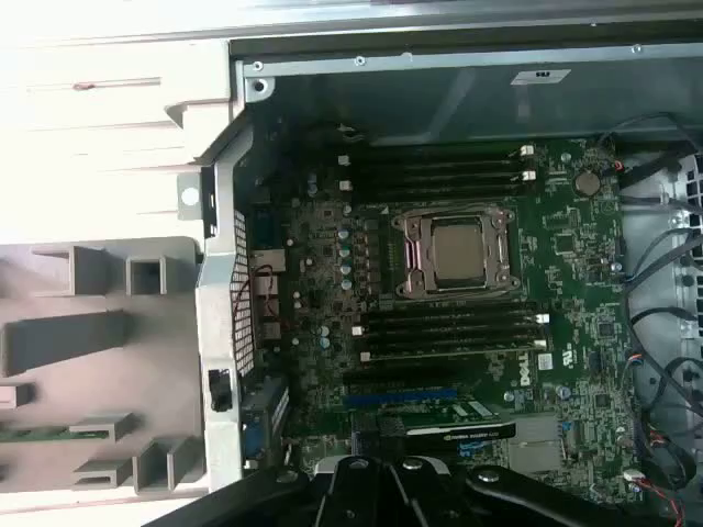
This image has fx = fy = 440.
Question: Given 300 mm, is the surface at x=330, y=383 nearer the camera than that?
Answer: nope

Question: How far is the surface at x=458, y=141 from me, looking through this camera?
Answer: 360 mm

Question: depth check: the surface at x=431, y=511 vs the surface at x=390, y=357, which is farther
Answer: the surface at x=390, y=357

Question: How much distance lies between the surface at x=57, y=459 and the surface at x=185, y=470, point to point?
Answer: 113 mm

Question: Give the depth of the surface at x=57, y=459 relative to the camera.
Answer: 357 mm

